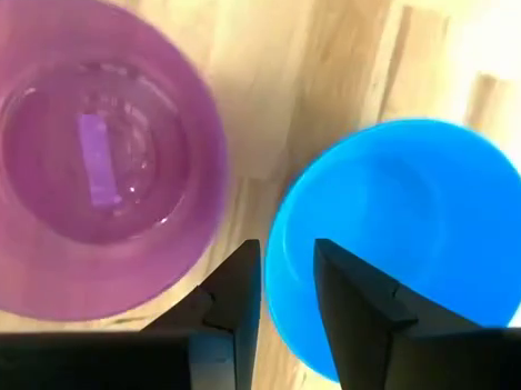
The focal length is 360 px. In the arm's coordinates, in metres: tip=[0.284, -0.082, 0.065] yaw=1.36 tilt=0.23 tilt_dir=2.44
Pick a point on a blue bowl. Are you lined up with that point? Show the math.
Blue bowl: pixel (408, 246)
Where the gripper would land: (263, 205)
Gap right in the picture ≈ 0.082 m
Gap up in the picture ≈ -0.025 m
Picture right, in the arm's axes = (cos(yaw), sin(yaw)) = (cos(1.36), sin(1.36)) = (0.209, 0.978)
Picture up, in the arm's axes = (-sin(yaw), cos(yaw)) = (-0.978, 0.209)
Move = gap right · picture right + gap up · picture up = 0.082 · (0.209, 0.978) + (-0.025) · (-0.978, 0.209) = (0.042, 0.075) m
Goal = tip + move = (0.284, -0.082) + (0.042, 0.075) = (0.326, -0.007) m
Distance to move = √(0.042² + 0.075²) = 0.086 m
Lined up (within 0.02 m)? 0.086 ≥ 0.02, so no
